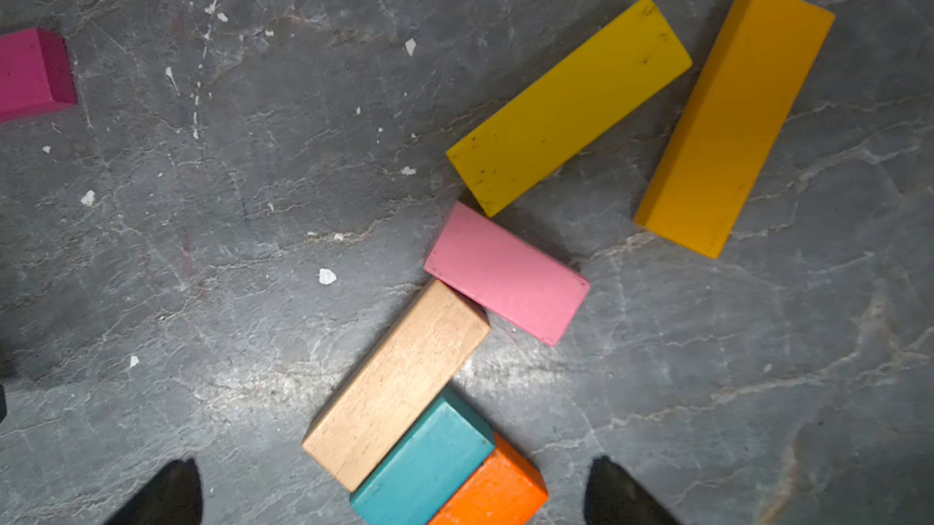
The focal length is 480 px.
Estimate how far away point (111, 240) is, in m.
0.216
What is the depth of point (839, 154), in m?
0.191
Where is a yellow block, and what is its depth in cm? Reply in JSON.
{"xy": [775, 30], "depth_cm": 17.5}
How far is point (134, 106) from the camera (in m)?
0.210
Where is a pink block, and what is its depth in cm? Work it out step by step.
Position in the image: (484, 262)
Edge pixels: (440, 235), (574, 316)
Span in pixels = √((574 - 440)² + (316 - 235)²) = 157 px
Actual span ≈ 6.1 cm
Depth = focal length · actual span / span in pixels = 480 · 6.1 / 157 = 18.6 cm
